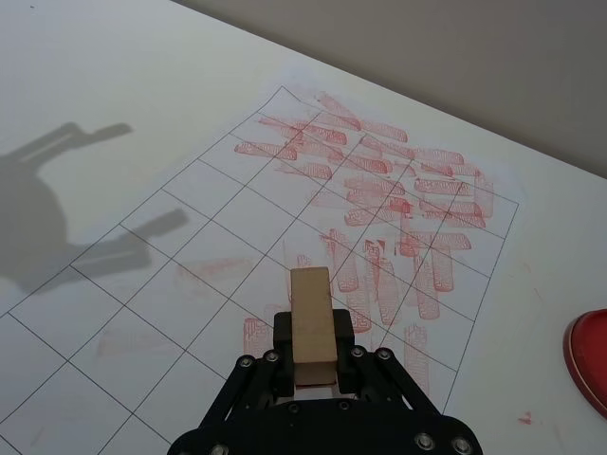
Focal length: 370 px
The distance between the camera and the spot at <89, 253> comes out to 20 cm.
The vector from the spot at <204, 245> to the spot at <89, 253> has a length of 6 cm.
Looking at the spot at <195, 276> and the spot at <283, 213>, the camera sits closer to the spot at <195, 276>.
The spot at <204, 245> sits 21 cm from the camera.
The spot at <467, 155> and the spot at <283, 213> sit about 16 cm from each other.
